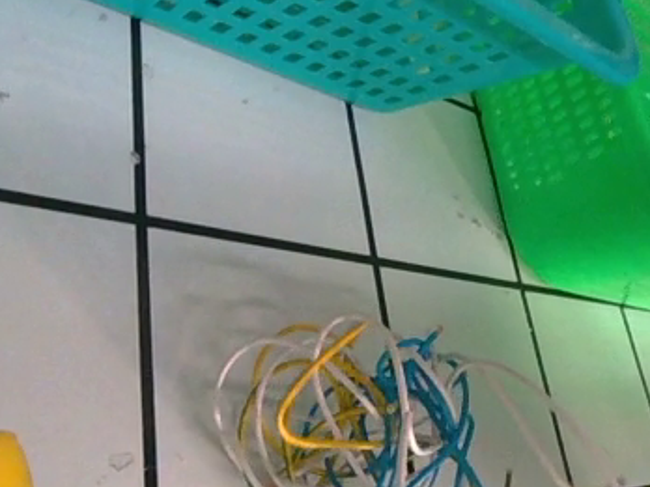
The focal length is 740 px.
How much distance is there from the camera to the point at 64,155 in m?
0.22

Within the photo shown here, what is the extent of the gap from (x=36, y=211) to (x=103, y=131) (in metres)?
0.04

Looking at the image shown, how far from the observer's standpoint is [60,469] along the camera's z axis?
18.8 cm

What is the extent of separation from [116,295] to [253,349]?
0.155ft

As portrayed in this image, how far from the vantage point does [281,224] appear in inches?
10.47

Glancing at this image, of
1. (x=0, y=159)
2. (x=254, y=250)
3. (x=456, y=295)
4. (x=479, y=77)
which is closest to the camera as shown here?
(x=0, y=159)

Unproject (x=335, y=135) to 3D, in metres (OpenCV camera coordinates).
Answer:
(0.005, -0.045, 0.304)

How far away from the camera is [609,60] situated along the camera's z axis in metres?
0.25

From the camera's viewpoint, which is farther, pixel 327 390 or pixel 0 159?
pixel 327 390

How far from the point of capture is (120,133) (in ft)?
0.77

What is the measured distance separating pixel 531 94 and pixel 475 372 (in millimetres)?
135

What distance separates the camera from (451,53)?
264 mm

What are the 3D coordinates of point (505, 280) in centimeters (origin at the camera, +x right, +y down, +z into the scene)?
(8.6, 1.8, 34.9)

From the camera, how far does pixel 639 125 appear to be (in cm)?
27.4

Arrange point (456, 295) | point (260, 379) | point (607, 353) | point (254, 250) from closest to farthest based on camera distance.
point (260, 379), point (254, 250), point (456, 295), point (607, 353)

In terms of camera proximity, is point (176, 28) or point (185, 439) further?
point (176, 28)

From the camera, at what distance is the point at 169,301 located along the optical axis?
0.23m

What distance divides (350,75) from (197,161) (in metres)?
0.07

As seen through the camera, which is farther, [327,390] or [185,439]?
[327,390]

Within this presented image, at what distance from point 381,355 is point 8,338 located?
5.14 inches

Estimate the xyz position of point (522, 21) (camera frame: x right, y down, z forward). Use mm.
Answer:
(60, -68, 218)

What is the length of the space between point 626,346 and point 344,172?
0.21 m

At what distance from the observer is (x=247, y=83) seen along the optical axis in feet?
0.92
